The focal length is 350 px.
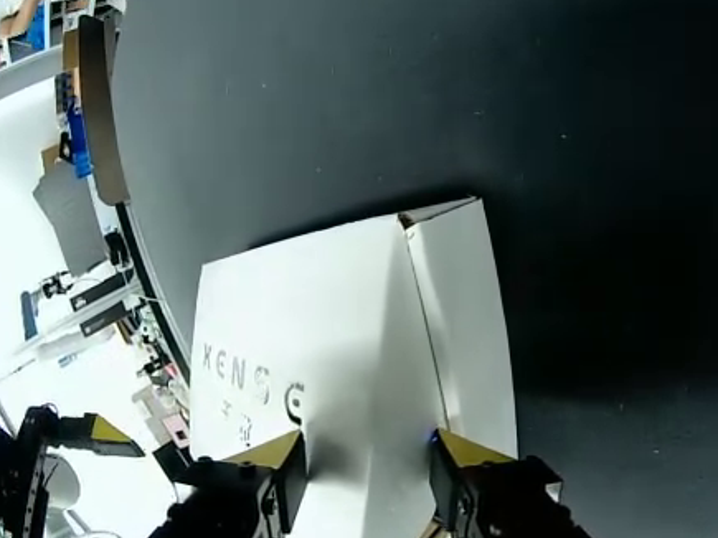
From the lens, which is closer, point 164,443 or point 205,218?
point 205,218

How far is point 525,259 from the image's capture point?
109mm

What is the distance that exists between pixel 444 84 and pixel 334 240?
2.64 inches

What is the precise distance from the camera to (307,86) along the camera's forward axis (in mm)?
154

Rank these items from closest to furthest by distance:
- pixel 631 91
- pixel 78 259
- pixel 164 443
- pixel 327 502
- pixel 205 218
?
pixel 631 91 < pixel 327 502 < pixel 205 218 < pixel 78 259 < pixel 164 443

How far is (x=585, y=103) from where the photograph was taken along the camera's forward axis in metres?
0.08

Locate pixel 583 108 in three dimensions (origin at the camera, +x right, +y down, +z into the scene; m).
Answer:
(0.063, -0.049, 0.078)

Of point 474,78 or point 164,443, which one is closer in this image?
point 474,78

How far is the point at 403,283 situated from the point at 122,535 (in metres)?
4.03

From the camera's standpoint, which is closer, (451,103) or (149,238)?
(451,103)

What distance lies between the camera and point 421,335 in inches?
4.05

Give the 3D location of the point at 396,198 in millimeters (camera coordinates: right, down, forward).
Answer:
(15, -29, 142)

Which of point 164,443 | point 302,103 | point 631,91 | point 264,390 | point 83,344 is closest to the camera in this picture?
point 631,91

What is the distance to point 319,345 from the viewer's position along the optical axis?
114 millimetres

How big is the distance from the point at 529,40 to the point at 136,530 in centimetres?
405.4

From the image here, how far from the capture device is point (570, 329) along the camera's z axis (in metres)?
0.10

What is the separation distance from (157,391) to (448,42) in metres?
3.32

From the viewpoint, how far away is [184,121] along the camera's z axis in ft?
0.92

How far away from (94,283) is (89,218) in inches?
21.19

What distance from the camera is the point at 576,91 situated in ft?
0.25

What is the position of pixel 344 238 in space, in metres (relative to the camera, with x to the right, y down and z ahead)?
(-0.005, -0.010, 0.111)

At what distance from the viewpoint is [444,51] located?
102mm

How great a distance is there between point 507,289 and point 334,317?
0.06 meters
